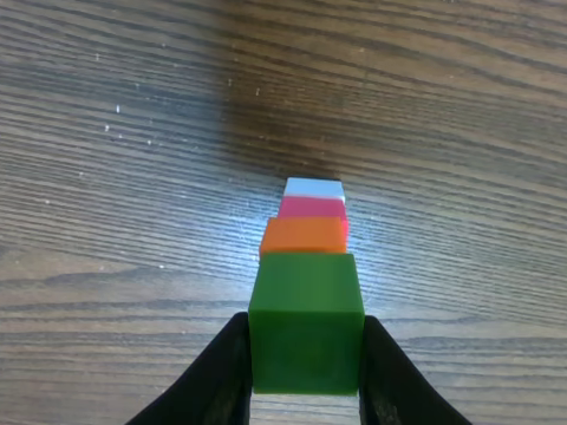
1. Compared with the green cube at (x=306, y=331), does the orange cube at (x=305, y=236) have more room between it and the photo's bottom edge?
yes
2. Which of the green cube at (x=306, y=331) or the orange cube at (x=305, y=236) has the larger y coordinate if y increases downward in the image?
the green cube
